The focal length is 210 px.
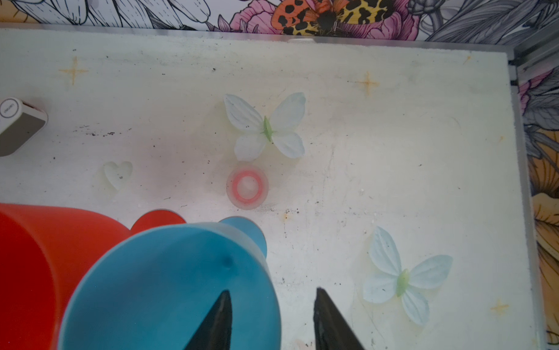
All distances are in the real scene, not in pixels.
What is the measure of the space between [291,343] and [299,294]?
5.1 cm

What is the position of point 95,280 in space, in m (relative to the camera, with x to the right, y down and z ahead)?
(-0.075, 0.040, 0.079)

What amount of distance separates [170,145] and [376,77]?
0.281m

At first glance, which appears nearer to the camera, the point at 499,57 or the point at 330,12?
the point at 330,12

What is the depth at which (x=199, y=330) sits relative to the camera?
6.5 centimetres

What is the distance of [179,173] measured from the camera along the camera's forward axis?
0.807 ft

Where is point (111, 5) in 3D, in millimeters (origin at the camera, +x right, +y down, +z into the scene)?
(-209, -196, 256)

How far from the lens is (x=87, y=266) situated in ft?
0.286

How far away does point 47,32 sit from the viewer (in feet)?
0.847

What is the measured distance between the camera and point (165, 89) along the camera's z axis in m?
0.259

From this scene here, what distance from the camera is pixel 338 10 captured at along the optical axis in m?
0.270

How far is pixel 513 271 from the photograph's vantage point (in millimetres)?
262

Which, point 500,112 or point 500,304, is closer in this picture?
point 500,304

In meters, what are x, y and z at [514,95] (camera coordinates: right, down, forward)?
(0.337, -0.107, 0.312)

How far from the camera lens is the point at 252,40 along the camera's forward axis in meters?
0.278

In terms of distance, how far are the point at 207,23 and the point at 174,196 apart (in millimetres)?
223

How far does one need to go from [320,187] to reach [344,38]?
20.7 cm

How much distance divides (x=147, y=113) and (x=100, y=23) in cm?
14.7

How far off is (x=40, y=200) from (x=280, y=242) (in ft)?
0.937

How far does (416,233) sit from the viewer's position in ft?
0.849

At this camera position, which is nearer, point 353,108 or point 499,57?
point 353,108
